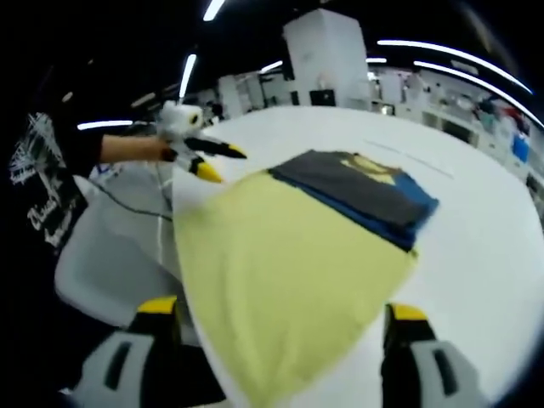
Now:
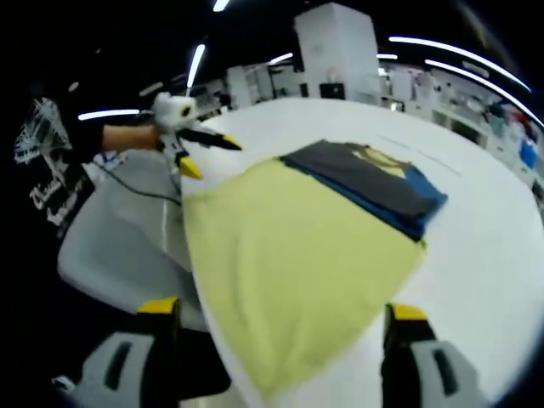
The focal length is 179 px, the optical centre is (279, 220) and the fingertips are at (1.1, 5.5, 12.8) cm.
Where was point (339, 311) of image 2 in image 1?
[327, 324]
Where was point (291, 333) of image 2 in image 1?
[280, 346]
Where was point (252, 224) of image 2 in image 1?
[240, 240]
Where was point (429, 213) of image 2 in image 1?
[420, 221]
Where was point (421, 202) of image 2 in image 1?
[411, 208]
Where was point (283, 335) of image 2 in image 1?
[271, 348]
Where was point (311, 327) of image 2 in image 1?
[300, 339]
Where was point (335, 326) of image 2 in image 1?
[323, 339]
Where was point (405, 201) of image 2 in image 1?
[394, 209]
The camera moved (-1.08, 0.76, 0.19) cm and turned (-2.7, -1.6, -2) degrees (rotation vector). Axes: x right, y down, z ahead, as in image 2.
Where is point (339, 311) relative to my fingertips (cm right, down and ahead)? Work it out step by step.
In image 1: (327, 324)
Lens distortion: too large to triangulate
Depth ~ 14.6 cm
Right of the camera ~ 5.7 cm
Down from the camera ~ 8.6 cm
From the fingertips = (right, down, depth) - fingertips = (5.7, 8.6, 14.6) - (1.1, 5.5, 12.8) = (4.6, 3.1, 1.8) cm
Would closing now pinch that exact spot? no
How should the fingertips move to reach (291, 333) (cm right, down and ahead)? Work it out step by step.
In image 1: (280, 346)
Lens distortion: too large to triangulate
Depth ~ 13.9 cm
Right of the camera ~ 1.1 cm
Down from the camera ~ 10.4 cm
From the fingertips = (right, down, depth) - fingertips = (1.1, 10.4, 13.9) - (1.1, 5.5, 12.8) = (0.0, 4.9, 1.1) cm
Would closing now pinch that exact spot? no
